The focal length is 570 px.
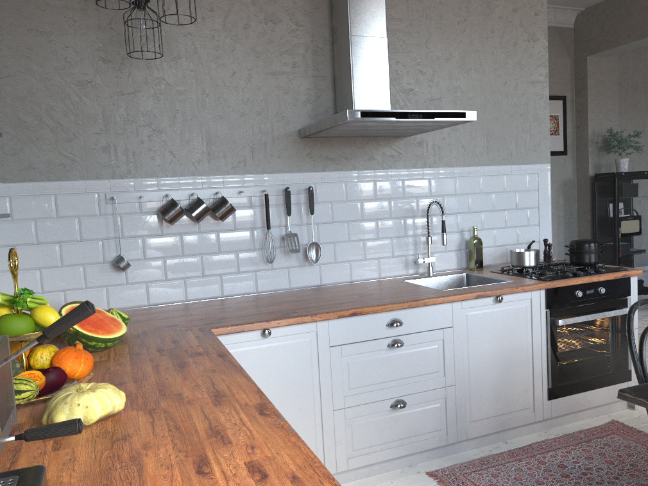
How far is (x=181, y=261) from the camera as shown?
3040mm

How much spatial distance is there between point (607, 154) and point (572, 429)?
4319 mm

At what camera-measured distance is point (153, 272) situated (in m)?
2.99

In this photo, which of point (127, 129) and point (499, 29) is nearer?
point (127, 129)

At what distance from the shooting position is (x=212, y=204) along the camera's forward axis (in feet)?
10.1

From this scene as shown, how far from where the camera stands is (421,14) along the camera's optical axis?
3.50m

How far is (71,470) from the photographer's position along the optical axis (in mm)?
1164

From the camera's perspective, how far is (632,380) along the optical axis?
10.8ft

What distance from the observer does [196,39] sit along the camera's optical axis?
3.04m

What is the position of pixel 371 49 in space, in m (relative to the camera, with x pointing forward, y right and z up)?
(3.13, 0.26, 1.07)

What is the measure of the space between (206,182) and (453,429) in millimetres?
1817

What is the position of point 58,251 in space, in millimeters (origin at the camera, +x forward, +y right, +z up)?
(2838, -1294, -42)

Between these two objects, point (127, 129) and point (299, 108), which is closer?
point (127, 129)

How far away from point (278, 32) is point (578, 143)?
4.56 meters

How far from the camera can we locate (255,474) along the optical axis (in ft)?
3.58

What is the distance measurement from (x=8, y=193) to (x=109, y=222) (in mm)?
459

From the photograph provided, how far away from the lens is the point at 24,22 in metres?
2.77

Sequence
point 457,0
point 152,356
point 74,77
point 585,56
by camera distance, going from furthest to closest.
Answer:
1. point 585,56
2. point 457,0
3. point 74,77
4. point 152,356

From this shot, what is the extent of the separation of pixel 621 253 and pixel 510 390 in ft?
12.5

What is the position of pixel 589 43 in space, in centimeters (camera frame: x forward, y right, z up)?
(617, 295, 222)

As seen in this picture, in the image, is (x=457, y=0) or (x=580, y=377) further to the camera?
(x=457, y=0)

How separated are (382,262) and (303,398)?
3.77ft

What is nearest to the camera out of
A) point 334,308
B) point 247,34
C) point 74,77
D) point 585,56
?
point 334,308
